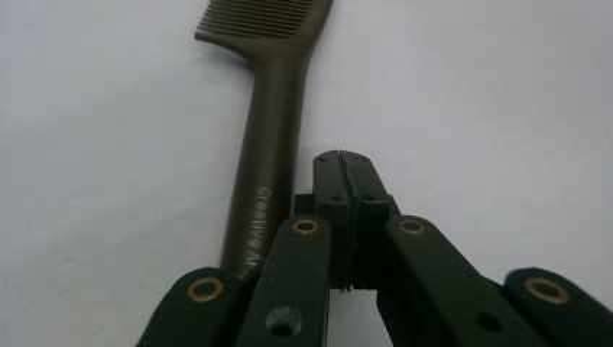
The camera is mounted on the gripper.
Q: Point 512,151 is how far from the camera?
A. 3 inches B. 5 inches C. 10 inches
A: B
Q: How far is point 499,266 from me, looking through this camera?
A. 5 inches B. 3 inches
A: A
Q: Point 125,18 and point 398,246: which of them is farther from the lens?
A. point 398,246 B. point 125,18
A: B
